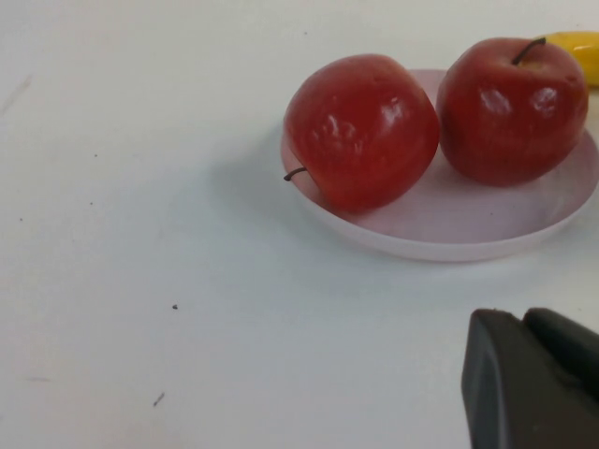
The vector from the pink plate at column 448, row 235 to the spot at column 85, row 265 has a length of twenty centimetres.
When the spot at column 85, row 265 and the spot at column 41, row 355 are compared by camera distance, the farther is the spot at column 85, row 265.
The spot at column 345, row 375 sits twenty-five centimetres from the camera.
